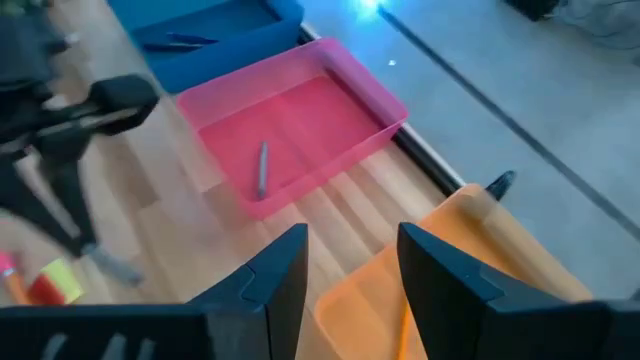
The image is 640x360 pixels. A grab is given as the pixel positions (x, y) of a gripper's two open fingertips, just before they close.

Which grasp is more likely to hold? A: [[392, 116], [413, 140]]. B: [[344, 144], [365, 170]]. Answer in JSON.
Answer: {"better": "B", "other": "finger_hits_object"}

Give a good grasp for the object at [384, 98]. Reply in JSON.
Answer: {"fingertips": [[346, 147], [362, 167]]}

